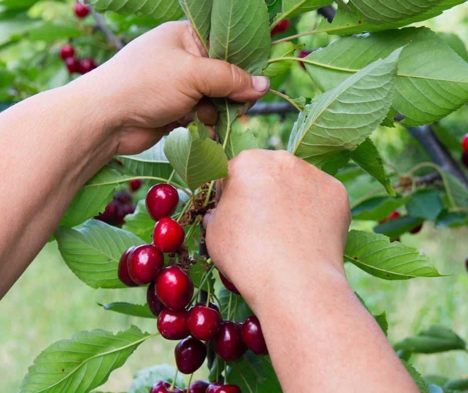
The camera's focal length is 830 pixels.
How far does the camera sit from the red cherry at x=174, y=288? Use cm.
Maybe 51 centimetres.
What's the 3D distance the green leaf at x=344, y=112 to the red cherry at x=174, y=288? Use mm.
About 148 millimetres.
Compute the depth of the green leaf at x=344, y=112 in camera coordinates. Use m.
About 0.48 metres from the camera.
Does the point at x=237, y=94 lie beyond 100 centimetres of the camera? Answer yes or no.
no
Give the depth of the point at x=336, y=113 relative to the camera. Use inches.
The camera is 19 inches from the point at x=336, y=113.
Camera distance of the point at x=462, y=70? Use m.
Close to 0.52 metres.
